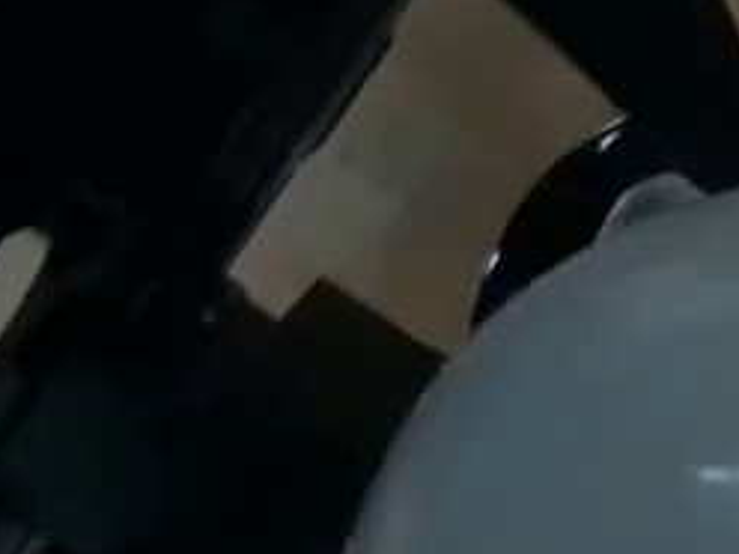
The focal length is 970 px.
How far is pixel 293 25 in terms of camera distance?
9.6 centimetres

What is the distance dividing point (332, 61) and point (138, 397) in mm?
40

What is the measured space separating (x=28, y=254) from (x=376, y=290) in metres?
0.073

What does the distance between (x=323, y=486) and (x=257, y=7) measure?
4.7 centimetres

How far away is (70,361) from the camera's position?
106mm

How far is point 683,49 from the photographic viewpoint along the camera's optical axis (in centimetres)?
9.1

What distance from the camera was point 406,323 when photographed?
201mm

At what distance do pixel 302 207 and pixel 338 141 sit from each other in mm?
15

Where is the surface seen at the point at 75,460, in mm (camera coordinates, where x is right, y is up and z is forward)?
(-28, -18, 100)

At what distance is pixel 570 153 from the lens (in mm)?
179

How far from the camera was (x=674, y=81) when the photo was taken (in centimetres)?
9.2

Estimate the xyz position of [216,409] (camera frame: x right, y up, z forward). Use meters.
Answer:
(-0.016, -0.015, 0.111)

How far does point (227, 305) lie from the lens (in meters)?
0.124

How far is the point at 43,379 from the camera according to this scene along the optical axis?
0.338 ft

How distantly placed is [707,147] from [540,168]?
9.4 cm

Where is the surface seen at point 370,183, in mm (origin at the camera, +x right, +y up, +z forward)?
(1, 19, 199)

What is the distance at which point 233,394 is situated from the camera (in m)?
0.114
